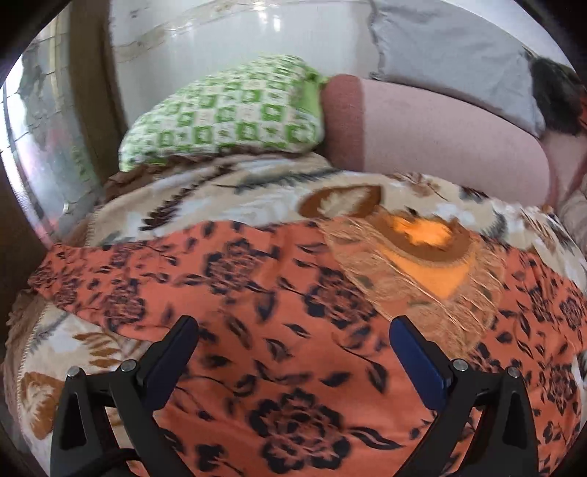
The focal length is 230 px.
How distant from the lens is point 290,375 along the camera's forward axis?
147 millimetres

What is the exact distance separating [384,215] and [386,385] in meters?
0.222

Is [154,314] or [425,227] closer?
[154,314]

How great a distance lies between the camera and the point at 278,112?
354mm

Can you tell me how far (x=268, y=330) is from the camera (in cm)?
17.5

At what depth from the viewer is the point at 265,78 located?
37.0cm

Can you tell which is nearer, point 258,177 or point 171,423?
point 171,423

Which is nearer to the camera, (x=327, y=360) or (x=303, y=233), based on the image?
(x=327, y=360)

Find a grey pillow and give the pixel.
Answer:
[451,62]

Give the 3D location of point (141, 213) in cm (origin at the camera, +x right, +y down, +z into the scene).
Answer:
(-27.4, -7.1, 33.9)

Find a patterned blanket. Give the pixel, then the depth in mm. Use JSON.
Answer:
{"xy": [228, 202], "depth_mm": 340}

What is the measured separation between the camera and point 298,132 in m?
0.371

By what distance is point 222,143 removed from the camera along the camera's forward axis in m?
0.385

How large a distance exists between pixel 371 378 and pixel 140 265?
0.943 feet

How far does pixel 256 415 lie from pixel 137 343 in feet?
0.457

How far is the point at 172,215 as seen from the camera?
33.1 cm

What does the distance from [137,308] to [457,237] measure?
1.353ft

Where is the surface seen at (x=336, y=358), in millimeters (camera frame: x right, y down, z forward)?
(33, 78, 152)

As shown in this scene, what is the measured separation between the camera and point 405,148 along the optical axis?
410 millimetres

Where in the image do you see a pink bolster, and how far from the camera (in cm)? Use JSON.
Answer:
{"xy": [433, 143], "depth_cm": 38.7}
